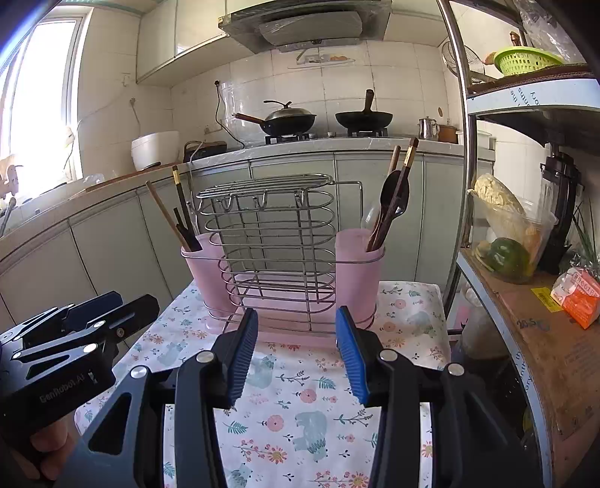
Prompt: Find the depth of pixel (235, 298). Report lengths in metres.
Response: 0.356 m

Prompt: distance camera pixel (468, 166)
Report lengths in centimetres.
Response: 41.3 cm

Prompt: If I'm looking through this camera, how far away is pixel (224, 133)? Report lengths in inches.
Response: 58.0 in

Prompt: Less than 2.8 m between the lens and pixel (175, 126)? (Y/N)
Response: Y

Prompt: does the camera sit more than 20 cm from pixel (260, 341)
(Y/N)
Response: Y

